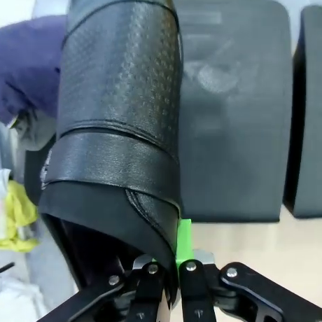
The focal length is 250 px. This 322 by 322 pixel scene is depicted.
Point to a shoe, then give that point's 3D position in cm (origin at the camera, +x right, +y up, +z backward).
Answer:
(116,120), at (-1.9, 1.7, -10.5)

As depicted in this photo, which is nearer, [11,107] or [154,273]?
[154,273]

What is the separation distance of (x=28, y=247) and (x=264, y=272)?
4.363ft

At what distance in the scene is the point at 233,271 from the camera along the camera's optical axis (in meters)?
0.10

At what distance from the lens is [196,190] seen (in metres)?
0.28

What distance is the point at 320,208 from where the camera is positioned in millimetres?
266

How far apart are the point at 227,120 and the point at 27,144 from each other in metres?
0.89

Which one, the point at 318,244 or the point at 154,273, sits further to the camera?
the point at 318,244

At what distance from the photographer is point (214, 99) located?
252mm

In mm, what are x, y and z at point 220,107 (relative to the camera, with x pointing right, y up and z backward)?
(60, 55, -253)

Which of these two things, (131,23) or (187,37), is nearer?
(131,23)

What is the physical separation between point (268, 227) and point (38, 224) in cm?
140.4

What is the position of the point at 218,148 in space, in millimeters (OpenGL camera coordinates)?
(61, 13, -265)

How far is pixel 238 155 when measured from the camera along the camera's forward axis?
0.865 feet

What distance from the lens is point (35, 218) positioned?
1332mm

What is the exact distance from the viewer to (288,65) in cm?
23.0

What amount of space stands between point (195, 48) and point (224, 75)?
0.04 m

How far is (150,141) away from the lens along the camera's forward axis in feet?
0.36
